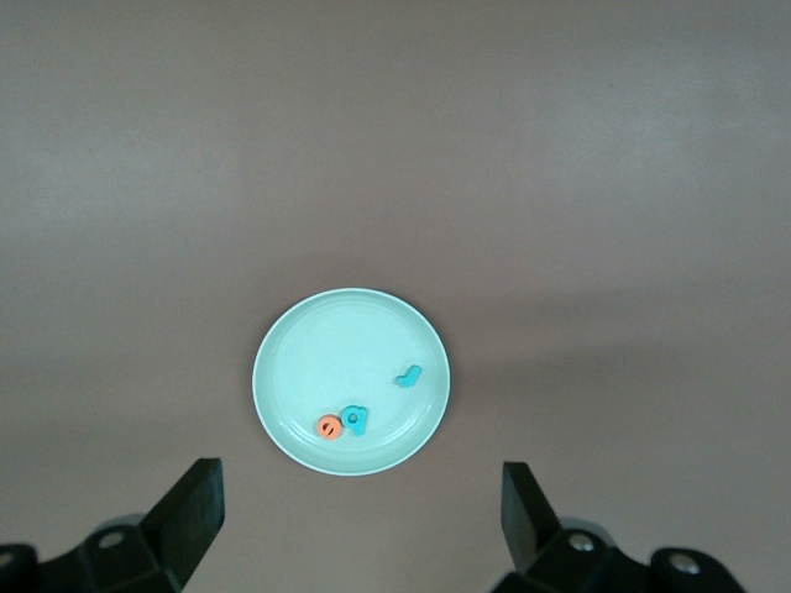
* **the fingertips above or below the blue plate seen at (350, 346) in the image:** below
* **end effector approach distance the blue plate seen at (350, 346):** 336 mm
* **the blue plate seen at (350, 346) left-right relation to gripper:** left
